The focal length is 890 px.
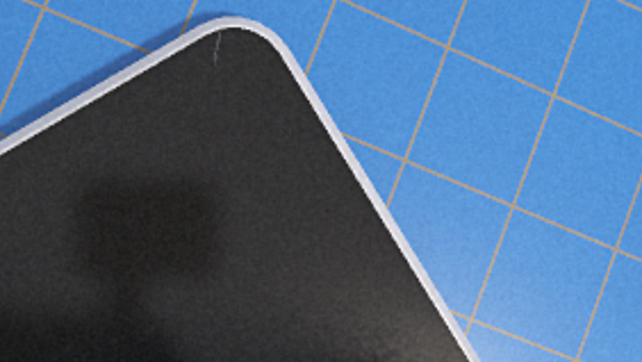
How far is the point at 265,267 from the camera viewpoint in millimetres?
138

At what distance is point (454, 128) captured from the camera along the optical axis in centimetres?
15.3

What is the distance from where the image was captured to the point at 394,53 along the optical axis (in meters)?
0.152

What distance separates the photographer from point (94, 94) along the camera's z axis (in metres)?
0.135
